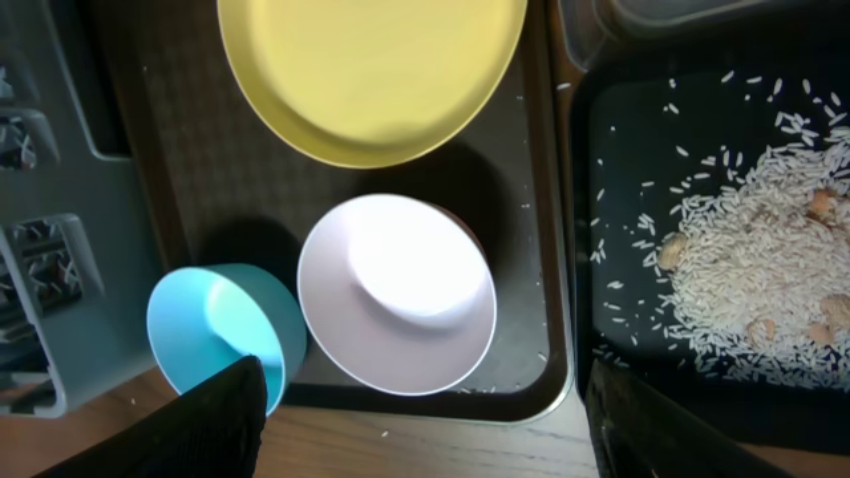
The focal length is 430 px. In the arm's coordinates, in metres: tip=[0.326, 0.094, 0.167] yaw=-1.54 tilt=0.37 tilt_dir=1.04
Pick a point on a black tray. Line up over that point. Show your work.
Black tray: at (623, 199)
Spot straight below the gripper: (513, 231)
Error right in the image: about 0.058 m
Error up in the image: about 0.022 m
Image right, in the arm's axes = (cos(yaw), sin(yaw)) = (cos(-1.54), sin(-1.54)) = (0.031, -1.000)
Image up, in the arm's axes = (-sin(yaw), cos(yaw)) = (1.000, 0.031)
Move = error right * image right + error up * image up = 0.058 * (0.031, -1.000) + 0.022 * (1.000, 0.031) = (0.024, -0.057) m
Goal = tip + move = (0.326, 0.094) + (0.024, -0.057) = (0.350, 0.037) m
Distance to move = sqrt(0.024^2 + (-0.057)^2) = 0.062 m
Lined up already (within 0.02 m)? 0.062 >= 0.02, so no
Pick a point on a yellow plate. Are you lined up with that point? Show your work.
Yellow plate: at (373, 67)
Spot straight below the gripper: (513, 231)
Error right in the image: about -0.087 m
Error up in the image: about 0.095 m
Image right, in the arm's axes = (cos(yaw), sin(yaw)) = (cos(-1.54), sin(-1.54)) = (0.031, -1.000)
Image up, in the arm's axes = (-sin(yaw), cos(yaw)) = (1.000, 0.031)
Move = error right * image right + error up * image up = -0.087 * (0.031, -1.000) + 0.095 * (1.000, 0.031) = (0.092, 0.090) m
Goal = tip + move = (0.326, 0.094) + (0.092, 0.090) = (0.418, 0.184) m
Distance to move = sqrt(0.092^2 + 0.090^2) = 0.129 m
Lined up (within 0.02 m)? 0.129 >= 0.02, so no
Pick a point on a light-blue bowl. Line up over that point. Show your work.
Light-blue bowl: at (214, 325)
Spot straight below the gripper: (513, 231)
Error right in the image: about -0.235 m
Error up in the image: about -0.098 m
Image right, in the arm's axes = (cos(yaw), sin(yaw)) = (cos(-1.54), sin(-1.54)) = (0.031, -1.000)
Image up, in the arm's axes = (-sin(yaw), cos(yaw)) = (1.000, 0.031)
Move = error right * image right + error up * image up = -0.235 * (0.031, -1.000) + (-0.098) * (1.000, 0.031) = (-0.105, 0.232) m
Goal = tip + move = (0.326, 0.094) + (-0.105, 0.232) = (0.221, 0.326) m
Distance to move = sqrt((-0.105)^2 + 0.232^2) = 0.255 m
Lined up already (within 0.02 m)? 0.255 >= 0.02, so no
